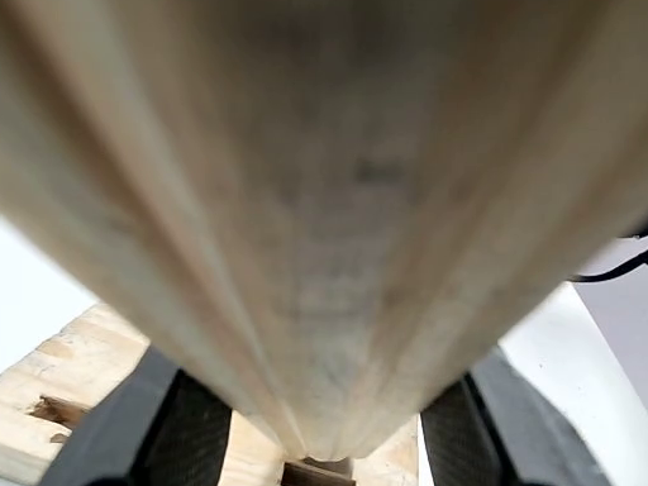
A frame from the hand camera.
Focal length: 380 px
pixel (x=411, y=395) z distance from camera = 0.069 m.
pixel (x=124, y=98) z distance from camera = 0.037 m.
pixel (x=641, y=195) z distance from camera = 0.042 m.
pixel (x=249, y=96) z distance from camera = 0.036 m.
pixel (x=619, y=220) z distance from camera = 0.044 m.
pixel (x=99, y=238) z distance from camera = 0.044 m.
